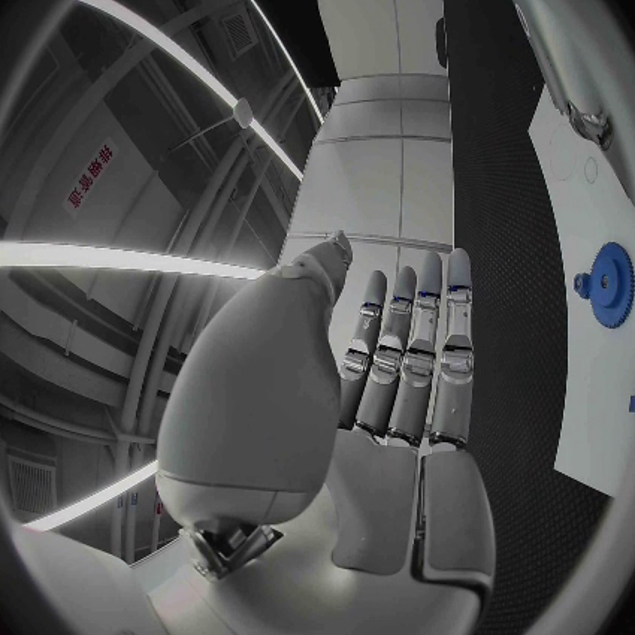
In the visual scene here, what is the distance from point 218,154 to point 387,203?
224.8 cm

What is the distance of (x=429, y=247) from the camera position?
1.03m

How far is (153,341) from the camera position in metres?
1.48

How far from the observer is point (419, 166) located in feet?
3.98

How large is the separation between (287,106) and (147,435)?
175.12 inches

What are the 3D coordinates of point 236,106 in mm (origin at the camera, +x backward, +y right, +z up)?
(-1147, -610, 1287)

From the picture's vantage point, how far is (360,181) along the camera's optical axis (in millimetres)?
1345

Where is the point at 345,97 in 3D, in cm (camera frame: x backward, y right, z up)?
(-185.3, 35.3, 208.9)

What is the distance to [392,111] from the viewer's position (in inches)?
59.12

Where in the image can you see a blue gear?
(602,284)

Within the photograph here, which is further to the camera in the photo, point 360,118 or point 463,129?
point 360,118

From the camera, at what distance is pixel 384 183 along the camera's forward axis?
1270 millimetres

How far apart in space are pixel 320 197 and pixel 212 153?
1.72 meters

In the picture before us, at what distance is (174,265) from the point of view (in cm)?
111.3

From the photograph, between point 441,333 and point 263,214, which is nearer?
point 441,333

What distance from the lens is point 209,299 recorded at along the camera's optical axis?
2014 mm

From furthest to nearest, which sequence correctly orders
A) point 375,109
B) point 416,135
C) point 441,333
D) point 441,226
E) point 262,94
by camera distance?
1. point 262,94
2. point 375,109
3. point 416,135
4. point 441,226
5. point 441,333

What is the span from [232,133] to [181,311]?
1952mm
